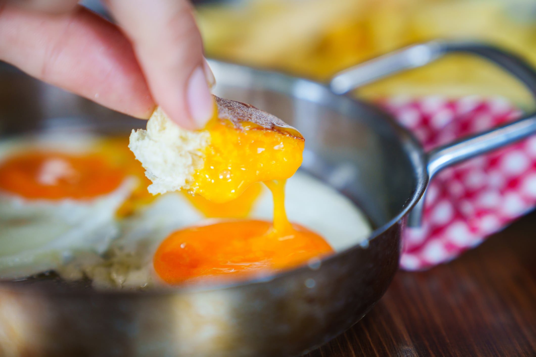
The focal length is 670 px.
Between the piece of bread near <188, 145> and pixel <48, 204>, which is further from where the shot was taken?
pixel <48, 204>
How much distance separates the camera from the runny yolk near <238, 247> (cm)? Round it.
around 16 cm
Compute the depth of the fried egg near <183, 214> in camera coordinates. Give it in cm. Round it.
around 19 cm
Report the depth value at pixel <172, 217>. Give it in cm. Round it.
around 19 cm
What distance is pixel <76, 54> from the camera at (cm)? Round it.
around 17 cm
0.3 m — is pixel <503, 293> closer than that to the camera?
yep
